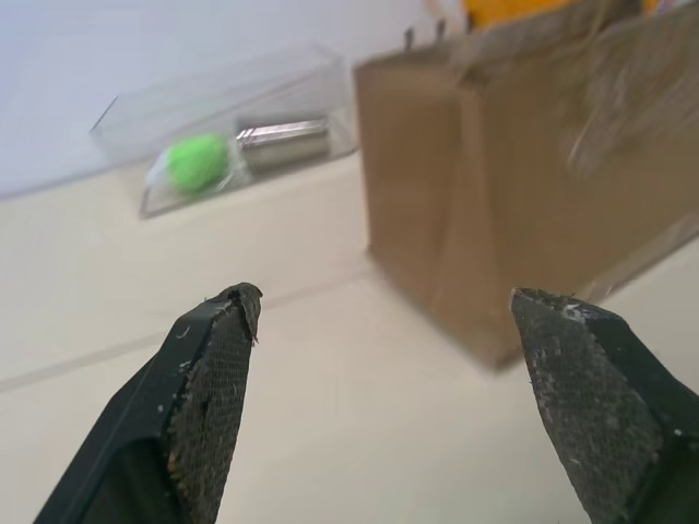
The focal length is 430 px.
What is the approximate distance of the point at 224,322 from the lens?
0.265 feet

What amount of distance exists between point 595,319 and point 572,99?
138mm

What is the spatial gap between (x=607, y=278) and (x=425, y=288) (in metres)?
0.100

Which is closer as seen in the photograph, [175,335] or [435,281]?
[175,335]

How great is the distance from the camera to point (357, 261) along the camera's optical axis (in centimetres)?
31.4

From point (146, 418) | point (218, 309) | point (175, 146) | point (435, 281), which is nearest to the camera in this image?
point (146, 418)

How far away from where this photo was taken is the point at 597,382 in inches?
2.70

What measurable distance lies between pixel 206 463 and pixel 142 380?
1.7 cm

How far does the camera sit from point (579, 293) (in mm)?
225

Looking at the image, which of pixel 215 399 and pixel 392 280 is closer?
pixel 215 399

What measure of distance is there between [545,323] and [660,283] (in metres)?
0.210

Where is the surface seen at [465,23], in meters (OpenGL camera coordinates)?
(0.127, 0.265, -0.464)

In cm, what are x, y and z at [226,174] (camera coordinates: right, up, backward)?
(-12.8, 9.7, -45.3)

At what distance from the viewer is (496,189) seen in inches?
6.66

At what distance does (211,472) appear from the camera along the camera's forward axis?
0.231 feet

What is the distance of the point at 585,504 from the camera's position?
72 millimetres

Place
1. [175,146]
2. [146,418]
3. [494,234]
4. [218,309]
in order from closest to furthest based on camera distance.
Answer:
1. [146,418]
2. [218,309]
3. [494,234]
4. [175,146]

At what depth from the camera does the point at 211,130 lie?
1.475ft

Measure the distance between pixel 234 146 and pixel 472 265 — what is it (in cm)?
33.2

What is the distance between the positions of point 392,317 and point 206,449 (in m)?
0.198

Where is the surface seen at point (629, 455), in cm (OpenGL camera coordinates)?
(4.1, -2.8, -6.2)

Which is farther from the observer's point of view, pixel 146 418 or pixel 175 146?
pixel 175 146

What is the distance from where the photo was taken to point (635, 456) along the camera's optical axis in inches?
2.40
